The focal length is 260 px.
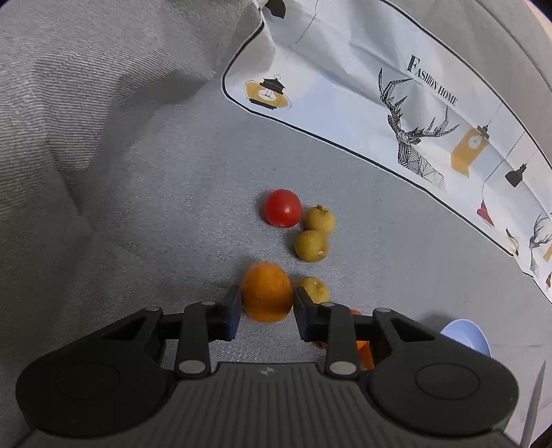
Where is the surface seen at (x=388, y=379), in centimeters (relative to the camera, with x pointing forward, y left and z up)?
(5.3, -3.1, -3.9)

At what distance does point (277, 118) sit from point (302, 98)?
0.075 m

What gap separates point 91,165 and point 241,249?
0.127 metres

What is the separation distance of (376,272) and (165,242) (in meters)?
0.196

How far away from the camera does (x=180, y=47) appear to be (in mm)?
120

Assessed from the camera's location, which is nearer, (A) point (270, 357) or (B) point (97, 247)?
(B) point (97, 247)

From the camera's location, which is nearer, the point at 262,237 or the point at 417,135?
the point at 262,237

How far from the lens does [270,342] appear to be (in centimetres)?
17.5

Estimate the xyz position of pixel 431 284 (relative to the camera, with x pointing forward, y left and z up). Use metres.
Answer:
(0.259, -0.196, -0.065)

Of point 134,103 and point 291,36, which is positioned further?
point 291,36

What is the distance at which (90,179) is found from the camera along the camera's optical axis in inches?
4.39

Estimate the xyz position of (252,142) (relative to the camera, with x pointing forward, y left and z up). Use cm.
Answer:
(25.3, 1.7, 9.0)

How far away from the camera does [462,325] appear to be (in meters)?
0.225

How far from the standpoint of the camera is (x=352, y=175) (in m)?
0.284

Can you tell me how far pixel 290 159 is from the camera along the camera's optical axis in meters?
0.262

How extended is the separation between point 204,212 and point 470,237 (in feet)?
1.373

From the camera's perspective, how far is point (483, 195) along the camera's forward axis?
16.30 inches

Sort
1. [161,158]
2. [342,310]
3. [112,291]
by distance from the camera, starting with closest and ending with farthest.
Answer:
[342,310], [112,291], [161,158]

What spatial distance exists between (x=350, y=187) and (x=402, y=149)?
168mm

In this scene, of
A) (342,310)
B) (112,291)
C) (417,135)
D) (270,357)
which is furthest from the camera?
(417,135)

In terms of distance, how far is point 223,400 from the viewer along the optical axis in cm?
4.9

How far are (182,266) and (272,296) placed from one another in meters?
0.074

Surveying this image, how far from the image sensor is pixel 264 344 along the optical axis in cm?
17.2
